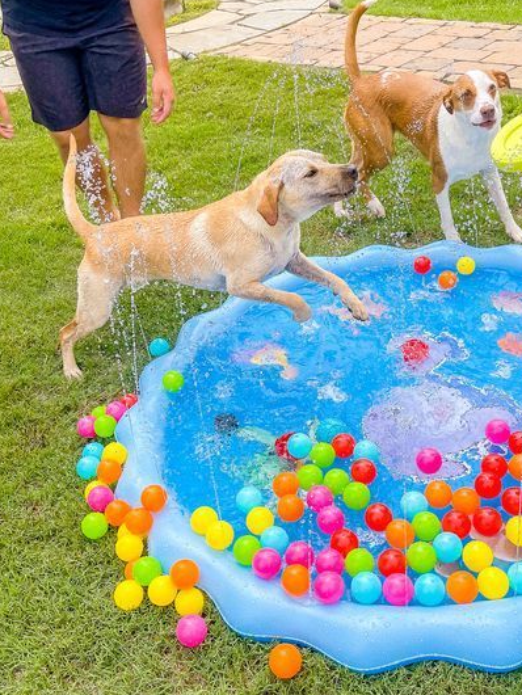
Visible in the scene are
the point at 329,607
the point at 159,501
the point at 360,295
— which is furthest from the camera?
the point at 360,295

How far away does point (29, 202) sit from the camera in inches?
242

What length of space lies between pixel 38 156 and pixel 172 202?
1909mm

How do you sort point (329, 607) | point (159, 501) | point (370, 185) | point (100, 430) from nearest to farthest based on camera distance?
point (329, 607), point (159, 501), point (100, 430), point (370, 185)

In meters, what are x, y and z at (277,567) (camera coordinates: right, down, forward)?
(0.06, 0.80, 2.81)

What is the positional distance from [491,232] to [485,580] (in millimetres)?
2846

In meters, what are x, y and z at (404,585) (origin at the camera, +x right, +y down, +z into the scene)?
(0.50, 0.82, 2.66)

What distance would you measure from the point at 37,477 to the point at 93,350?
99 cm

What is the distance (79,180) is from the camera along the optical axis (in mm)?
4808

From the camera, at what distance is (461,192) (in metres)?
5.41

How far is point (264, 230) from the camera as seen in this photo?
3797mm

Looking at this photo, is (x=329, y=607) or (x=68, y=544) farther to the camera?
(x=68, y=544)

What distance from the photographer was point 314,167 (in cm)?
363

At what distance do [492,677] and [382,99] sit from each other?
3.68 metres

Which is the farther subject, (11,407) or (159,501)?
(11,407)

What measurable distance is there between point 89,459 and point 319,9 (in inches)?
322

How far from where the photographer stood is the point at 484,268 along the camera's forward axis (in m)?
4.46

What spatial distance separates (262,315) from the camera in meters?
4.49

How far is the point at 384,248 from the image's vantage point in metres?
4.67

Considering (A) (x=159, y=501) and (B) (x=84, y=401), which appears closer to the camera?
(A) (x=159, y=501)

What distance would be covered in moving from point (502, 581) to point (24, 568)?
6.01 ft

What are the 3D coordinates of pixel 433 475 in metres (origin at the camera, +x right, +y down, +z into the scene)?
(0.74, 0.55, 3.28)

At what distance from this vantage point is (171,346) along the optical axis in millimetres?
4319
